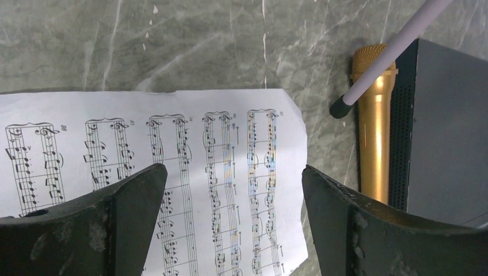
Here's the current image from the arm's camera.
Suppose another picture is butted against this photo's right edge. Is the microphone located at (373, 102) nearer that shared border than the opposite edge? Yes.
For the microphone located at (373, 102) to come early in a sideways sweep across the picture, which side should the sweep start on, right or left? Right.
